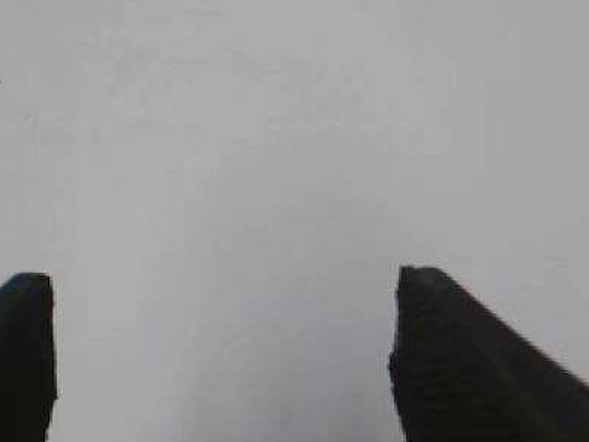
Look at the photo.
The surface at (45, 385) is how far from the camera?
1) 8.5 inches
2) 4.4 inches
2
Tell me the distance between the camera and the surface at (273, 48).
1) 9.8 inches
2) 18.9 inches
2
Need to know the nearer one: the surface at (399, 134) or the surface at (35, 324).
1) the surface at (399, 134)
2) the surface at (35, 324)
2
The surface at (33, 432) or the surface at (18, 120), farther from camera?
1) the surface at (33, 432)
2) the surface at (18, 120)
2
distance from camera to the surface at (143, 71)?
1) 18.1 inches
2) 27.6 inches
1
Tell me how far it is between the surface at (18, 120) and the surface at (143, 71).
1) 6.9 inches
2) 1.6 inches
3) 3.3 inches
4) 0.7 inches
3
